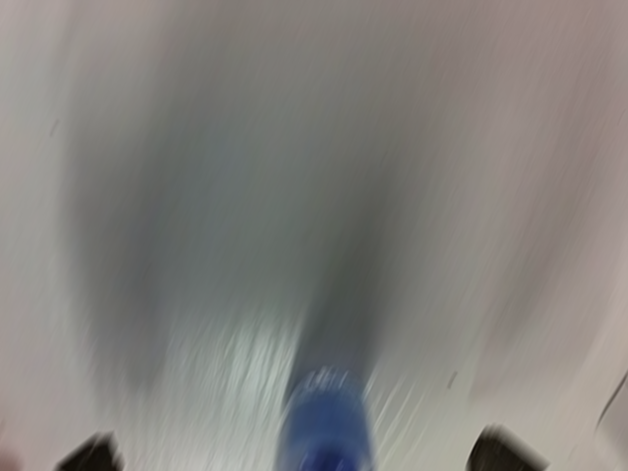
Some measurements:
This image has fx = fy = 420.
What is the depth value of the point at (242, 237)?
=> About 9.4 cm from the camera.
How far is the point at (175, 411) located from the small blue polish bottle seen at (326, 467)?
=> Around 5.9 cm, point to point.
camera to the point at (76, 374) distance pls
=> About 10.6 cm.
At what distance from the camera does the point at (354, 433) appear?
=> I'd say 7.9 cm.
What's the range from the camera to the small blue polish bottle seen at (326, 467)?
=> Somewhere near 6.8 cm.
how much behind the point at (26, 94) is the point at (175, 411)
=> Just about 2.5 cm.
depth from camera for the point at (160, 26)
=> It's 8.1 cm away.
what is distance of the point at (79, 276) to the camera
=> The camera is 9.7 cm from the point at (79, 276).
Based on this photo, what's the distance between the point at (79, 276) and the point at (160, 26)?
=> Looks like 6.6 cm.
